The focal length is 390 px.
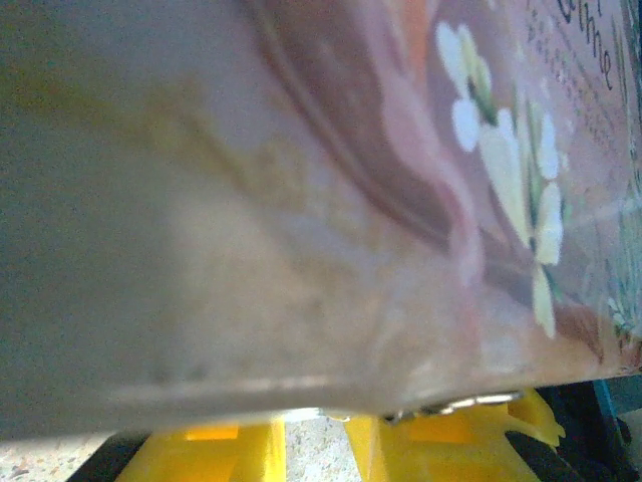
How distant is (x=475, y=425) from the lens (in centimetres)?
6.3

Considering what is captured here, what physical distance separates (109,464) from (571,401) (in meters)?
0.14

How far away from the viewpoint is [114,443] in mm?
57

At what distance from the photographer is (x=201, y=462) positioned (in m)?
0.06

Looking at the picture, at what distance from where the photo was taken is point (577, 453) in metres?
0.12

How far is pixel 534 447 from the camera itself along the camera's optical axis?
0.06 m

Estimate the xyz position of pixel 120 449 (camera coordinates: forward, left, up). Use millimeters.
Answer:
(56, 29, -30)

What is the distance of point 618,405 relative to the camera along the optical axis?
0.14 metres

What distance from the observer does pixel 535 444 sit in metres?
0.06

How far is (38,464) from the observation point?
4.49 inches

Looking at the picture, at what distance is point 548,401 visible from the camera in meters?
0.13

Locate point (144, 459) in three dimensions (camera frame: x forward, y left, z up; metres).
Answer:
(0.054, 0.025, -0.031)

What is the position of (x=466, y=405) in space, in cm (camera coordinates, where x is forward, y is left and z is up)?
(6.9, -2.6, -2.9)
